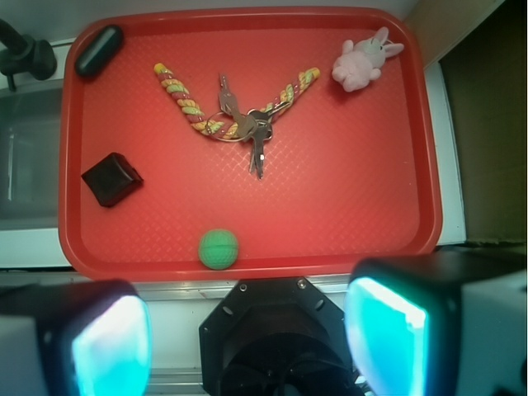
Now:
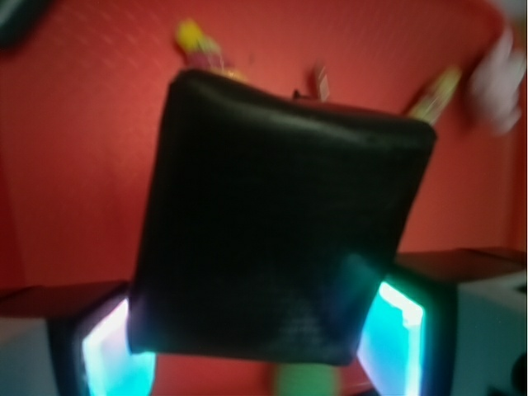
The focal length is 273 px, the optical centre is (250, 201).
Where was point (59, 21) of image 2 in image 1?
[111, 68]
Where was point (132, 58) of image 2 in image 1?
[139, 82]
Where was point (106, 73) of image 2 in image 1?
[127, 89]
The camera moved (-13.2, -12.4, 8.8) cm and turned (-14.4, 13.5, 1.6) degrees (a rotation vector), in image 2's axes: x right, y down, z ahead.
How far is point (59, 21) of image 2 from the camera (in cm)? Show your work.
Same point in image 1: (111, 68)
Lens distortion: too large to triangulate
Depth ≈ 11.9 cm
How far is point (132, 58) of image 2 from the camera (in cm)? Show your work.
Same point in image 1: (139, 82)
Lens distortion: too large to triangulate
Depth ≈ 13.1 cm
